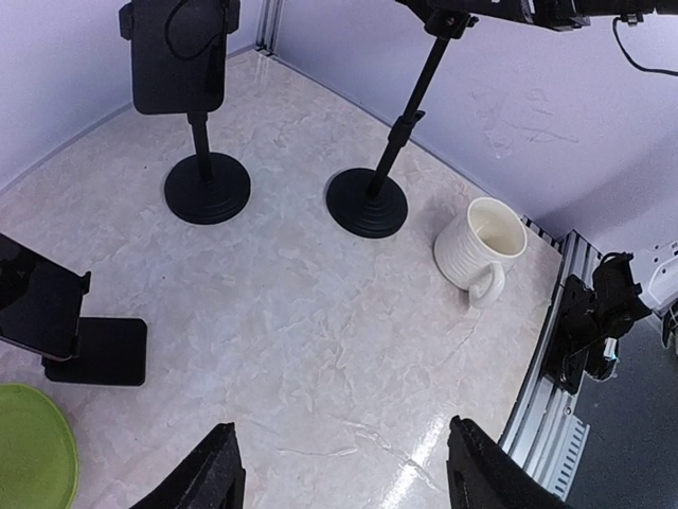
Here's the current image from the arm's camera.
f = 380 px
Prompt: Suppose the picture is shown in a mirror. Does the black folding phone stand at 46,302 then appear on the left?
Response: No

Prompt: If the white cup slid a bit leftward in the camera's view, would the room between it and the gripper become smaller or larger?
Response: Smaller

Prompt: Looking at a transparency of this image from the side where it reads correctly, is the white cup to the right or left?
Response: Right

